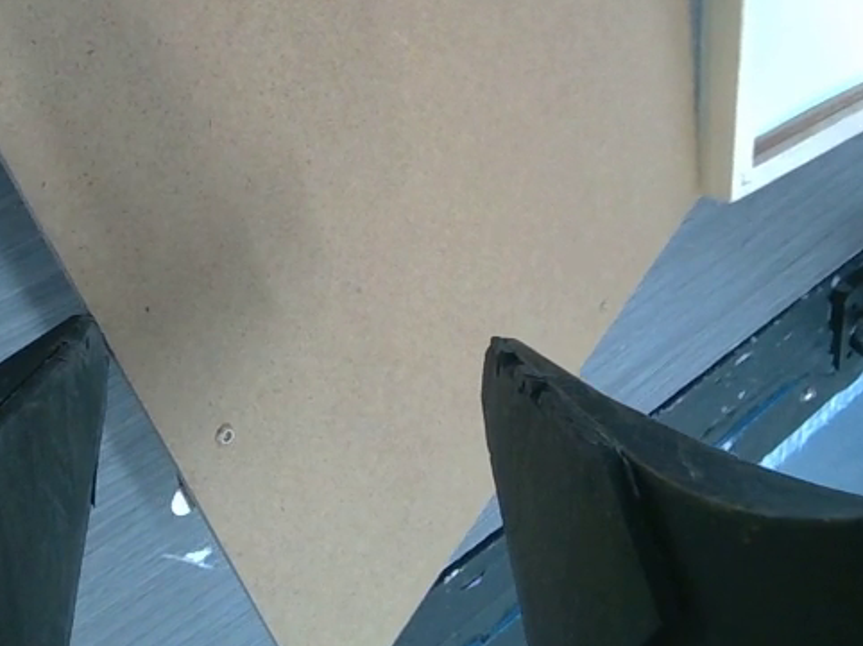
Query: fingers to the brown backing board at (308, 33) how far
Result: ~4.8 in
